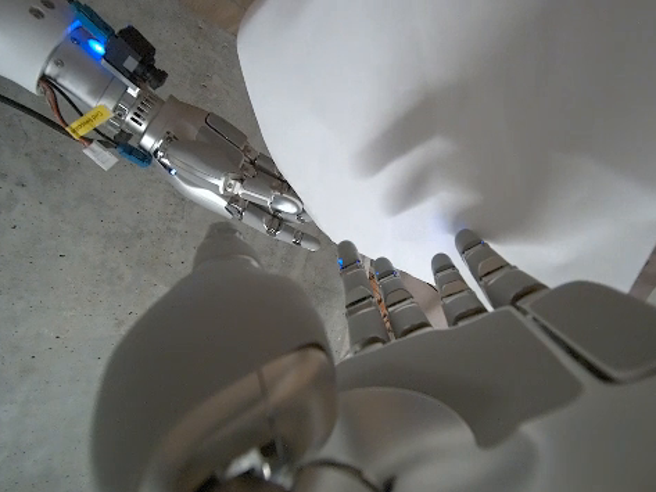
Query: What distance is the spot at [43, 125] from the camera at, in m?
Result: 0.620 meters
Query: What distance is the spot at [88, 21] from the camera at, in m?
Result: 0.268 meters
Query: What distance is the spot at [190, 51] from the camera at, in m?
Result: 0.666 meters
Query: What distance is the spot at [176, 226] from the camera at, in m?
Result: 0.773 meters
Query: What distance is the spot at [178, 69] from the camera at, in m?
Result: 0.668 meters
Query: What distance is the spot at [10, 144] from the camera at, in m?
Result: 0.612 meters
